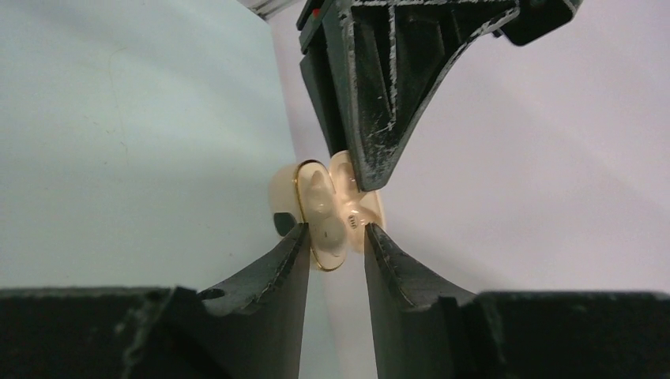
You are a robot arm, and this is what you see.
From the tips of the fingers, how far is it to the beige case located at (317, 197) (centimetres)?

1.6 centimeters

